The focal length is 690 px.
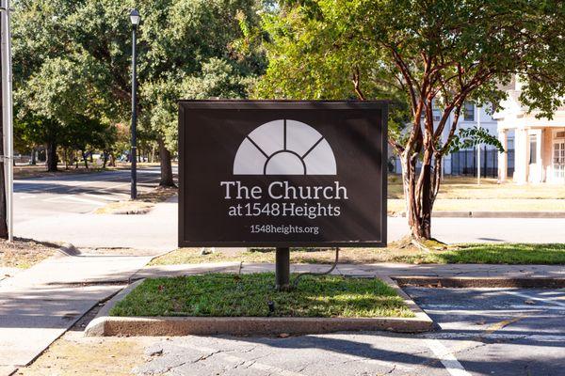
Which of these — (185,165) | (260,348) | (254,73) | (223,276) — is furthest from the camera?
(254,73)

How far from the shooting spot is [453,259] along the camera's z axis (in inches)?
434

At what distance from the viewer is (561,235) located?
16.4 metres

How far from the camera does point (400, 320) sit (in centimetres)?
681

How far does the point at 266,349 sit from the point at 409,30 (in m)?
7.24

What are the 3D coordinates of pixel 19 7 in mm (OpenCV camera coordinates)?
(-12808, -8822, 33812)

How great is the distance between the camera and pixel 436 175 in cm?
1273

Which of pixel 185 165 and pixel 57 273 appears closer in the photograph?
pixel 185 165

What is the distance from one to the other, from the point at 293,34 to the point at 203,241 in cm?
550

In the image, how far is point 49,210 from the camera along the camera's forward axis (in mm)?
21953

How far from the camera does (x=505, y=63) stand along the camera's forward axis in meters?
10.9

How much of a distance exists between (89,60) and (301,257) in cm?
2150

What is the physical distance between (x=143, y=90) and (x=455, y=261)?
22.5 meters

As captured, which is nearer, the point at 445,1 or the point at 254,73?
the point at 445,1

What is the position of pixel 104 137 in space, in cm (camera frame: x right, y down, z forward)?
(-1743, -492, 6788)

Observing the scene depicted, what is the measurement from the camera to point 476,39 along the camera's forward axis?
1028cm

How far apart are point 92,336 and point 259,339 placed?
5.25 feet

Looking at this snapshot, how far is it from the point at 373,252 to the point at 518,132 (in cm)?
3020

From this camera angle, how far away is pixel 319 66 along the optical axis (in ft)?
38.8

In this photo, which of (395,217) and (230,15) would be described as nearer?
(395,217)

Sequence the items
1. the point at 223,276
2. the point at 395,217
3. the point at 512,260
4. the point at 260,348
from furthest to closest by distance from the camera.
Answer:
the point at 395,217 > the point at 512,260 > the point at 223,276 > the point at 260,348

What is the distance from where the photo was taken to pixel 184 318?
266 inches

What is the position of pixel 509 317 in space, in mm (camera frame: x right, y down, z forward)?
(2470, 1406, 7547)
